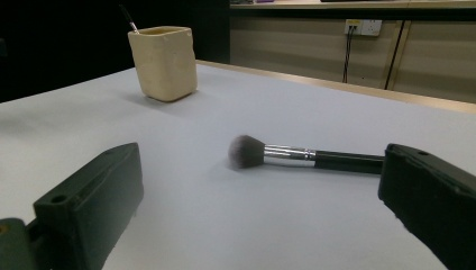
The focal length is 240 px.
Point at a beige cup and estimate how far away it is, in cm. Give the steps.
Position in the image: (161, 44)
Edge pixels: (136, 68), (195, 59)
Span in the image = √((195 − 136)² + (68 − 59)²) = 60 px
Actual span ≈ 9.7 cm
Depth = focal length × actual span / span in the image = 240 × 9.7 / 60 = 38.8 cm
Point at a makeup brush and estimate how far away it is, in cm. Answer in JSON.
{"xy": [250, 153], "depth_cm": 24.2}
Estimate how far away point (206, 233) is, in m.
0.185
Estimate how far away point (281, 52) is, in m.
1.556
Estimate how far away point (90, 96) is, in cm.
45.9
